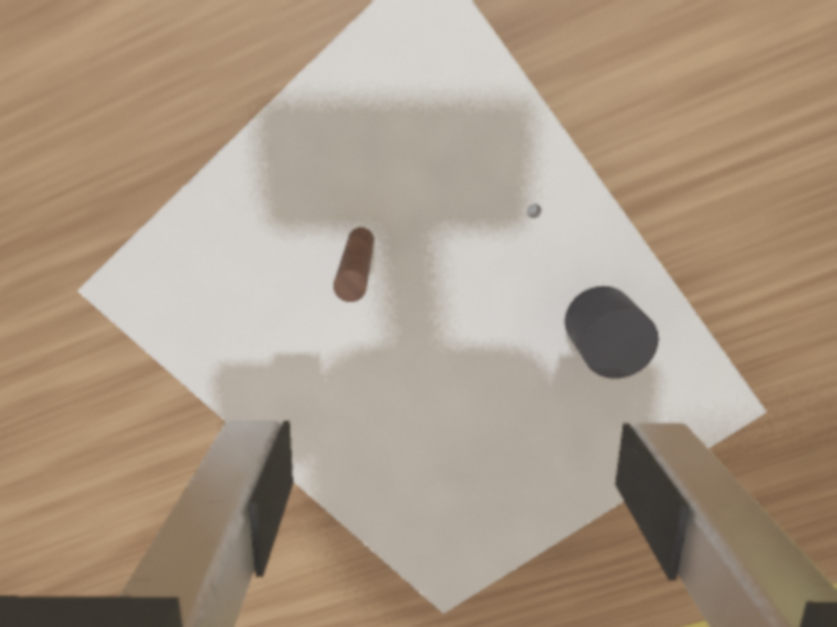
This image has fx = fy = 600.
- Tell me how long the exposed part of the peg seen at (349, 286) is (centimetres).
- About 4.1 cm.
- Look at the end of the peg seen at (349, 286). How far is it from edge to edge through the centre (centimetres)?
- About 0.8 cm.
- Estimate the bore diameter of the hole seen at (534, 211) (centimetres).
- About 0.4 cm.
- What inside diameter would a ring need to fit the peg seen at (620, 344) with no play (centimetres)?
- About 2.1 cm.
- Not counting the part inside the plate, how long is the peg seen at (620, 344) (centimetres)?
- About 1.9 cm.
